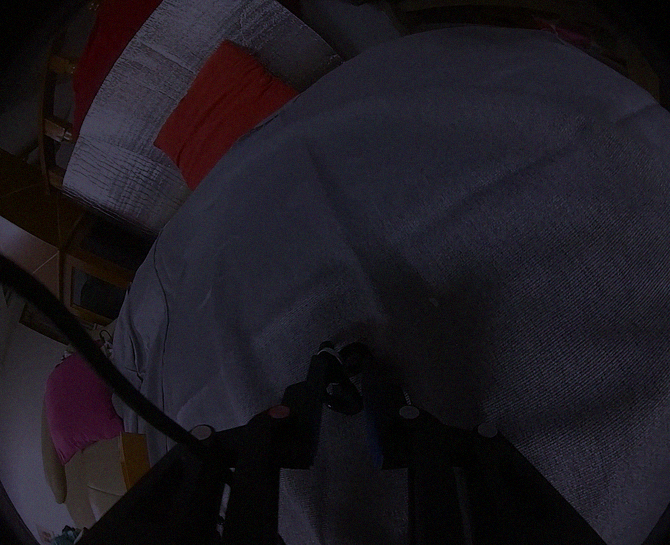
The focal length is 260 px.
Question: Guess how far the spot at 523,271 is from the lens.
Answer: 9.0 cm.

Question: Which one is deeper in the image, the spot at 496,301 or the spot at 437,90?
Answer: The spot at 437,90.

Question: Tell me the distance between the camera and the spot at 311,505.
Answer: 10.8 cm.

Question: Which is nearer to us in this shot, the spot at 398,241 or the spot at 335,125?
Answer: The spot at 398,241.

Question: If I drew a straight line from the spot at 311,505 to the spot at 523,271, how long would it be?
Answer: 16.1 cm.

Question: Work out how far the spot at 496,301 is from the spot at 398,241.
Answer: 6.4 cm.

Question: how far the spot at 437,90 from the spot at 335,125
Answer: 11.0 cm.

